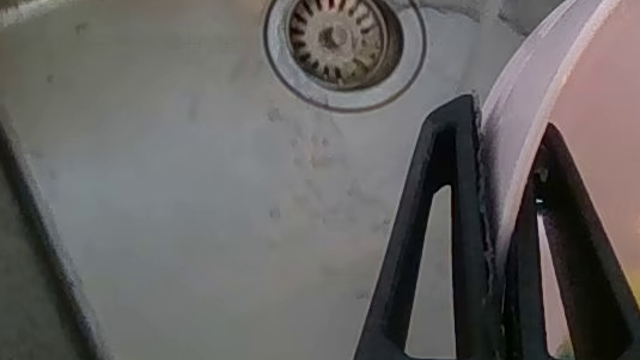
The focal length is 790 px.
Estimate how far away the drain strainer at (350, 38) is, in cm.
57.2
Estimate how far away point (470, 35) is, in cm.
57.9
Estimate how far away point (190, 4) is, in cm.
52.9
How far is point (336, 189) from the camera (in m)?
0.526
